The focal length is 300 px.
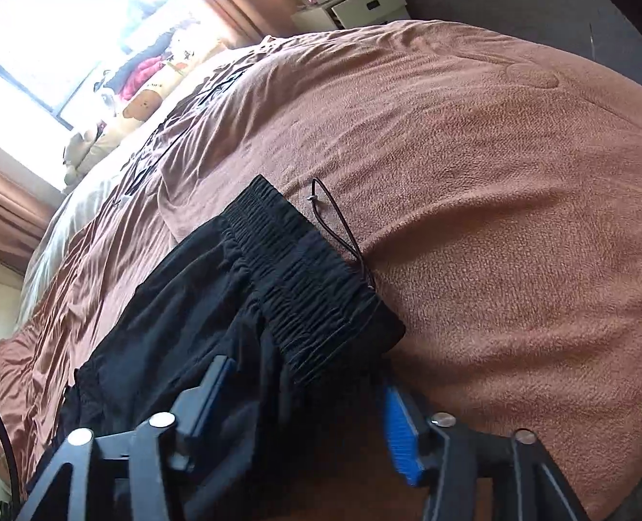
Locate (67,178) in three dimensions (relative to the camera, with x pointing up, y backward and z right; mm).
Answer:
(464, -1111, -1254)

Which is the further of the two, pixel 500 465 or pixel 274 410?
pixel 274 410

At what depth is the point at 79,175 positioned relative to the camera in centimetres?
114.8

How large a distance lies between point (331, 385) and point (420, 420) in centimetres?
4.1

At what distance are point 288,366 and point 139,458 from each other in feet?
0.219

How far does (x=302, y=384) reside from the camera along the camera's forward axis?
0.104 meters

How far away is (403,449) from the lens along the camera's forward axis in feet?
0.225

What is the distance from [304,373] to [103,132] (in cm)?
166.9

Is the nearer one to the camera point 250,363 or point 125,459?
point 125,459

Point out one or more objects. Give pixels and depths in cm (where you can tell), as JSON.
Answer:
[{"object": "bright window", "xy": [79, 33]}, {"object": "black pants", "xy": [219, 308], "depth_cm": 15.9}, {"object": "elastic waistband", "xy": [306, 270], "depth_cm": 12.9}, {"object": "thin drawstring", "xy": [340, 226]}]

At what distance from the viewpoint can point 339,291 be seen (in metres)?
0.115

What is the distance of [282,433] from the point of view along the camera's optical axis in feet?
0.368

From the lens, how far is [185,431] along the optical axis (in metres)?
0.063

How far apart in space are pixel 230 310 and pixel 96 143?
5.262 feet

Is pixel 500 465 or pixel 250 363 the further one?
pixel 250 363

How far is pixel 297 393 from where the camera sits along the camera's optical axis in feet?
0.347

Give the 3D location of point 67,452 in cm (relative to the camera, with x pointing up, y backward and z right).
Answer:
(-4.6, -4.5, -6.3)

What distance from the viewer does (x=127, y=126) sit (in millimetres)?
1233
